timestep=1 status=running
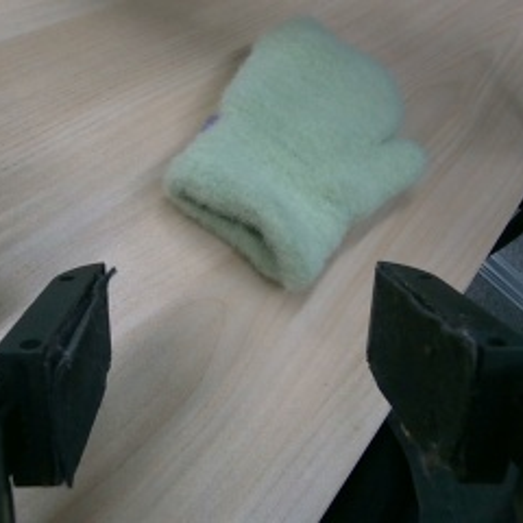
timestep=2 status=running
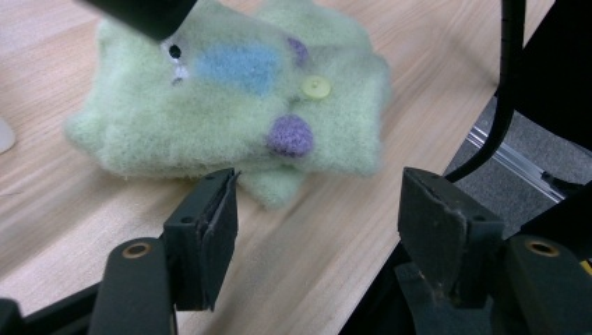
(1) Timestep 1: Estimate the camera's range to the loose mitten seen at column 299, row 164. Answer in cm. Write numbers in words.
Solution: Seventeen centimetres.
